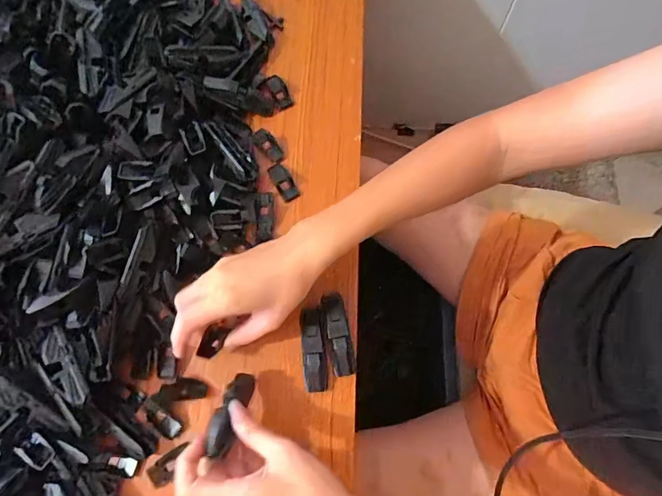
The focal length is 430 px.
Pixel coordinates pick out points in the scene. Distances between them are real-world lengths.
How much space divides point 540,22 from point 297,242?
72.8 centimetres

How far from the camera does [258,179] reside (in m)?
0.44

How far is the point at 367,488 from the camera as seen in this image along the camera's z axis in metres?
0.48

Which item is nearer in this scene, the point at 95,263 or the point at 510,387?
the point at 95,263

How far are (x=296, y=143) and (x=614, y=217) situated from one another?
0.70m

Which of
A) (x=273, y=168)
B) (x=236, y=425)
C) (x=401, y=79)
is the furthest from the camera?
(x=401, y=79)

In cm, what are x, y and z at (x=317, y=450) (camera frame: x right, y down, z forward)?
(-1.1, 17.5, 36.8)

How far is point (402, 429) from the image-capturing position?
568mm

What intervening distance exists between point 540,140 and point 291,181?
0.23 m

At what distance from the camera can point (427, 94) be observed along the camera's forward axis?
1.09m

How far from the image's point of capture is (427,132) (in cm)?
115.8

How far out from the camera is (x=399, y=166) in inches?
14.19

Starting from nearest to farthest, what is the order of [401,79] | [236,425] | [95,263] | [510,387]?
[236,425], [95,263], [510,387], [401,79]

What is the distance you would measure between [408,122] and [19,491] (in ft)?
3.49

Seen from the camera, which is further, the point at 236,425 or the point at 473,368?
the point at 473,368

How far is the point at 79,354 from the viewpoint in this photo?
0.35 m

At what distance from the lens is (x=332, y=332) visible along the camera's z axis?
14.74 inches

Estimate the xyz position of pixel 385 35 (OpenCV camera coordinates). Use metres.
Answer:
(0.124, -0.480, 0.964)

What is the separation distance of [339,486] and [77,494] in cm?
21.8

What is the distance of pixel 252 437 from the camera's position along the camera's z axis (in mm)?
318

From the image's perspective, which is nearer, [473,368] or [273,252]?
[273,252]

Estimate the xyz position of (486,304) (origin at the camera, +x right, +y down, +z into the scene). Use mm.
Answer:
(222, 80, 607)

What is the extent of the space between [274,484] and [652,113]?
1.144 ft
